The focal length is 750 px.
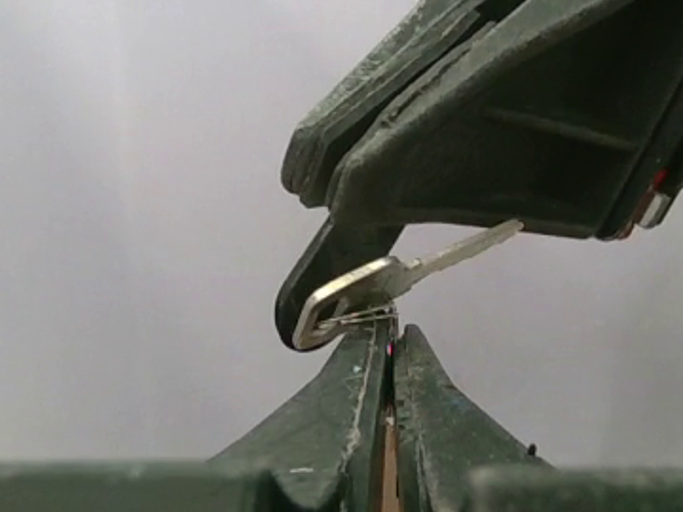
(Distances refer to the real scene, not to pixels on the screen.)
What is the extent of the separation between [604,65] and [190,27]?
0.616m

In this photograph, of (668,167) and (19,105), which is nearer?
(668,167)

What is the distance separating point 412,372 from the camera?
0.368ft

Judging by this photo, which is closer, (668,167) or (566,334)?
(668,167)

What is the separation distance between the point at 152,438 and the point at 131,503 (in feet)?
2.895

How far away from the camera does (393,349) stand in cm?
12.9

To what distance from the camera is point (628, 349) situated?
721mm

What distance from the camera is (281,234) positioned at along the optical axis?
0.758 m

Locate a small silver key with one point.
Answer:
(408, 277)

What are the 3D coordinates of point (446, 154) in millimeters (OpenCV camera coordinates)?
(19, -18, 134)

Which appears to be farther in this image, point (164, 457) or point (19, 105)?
point (164, 457)

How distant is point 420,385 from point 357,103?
0.174ft

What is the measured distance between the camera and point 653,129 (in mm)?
163

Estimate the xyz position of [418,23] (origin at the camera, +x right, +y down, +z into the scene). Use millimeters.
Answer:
(15, -45, 143)

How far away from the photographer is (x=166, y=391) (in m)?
0.846

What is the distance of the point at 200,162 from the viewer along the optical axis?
75.4 cm

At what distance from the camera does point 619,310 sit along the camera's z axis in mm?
711

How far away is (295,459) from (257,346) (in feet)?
2.399
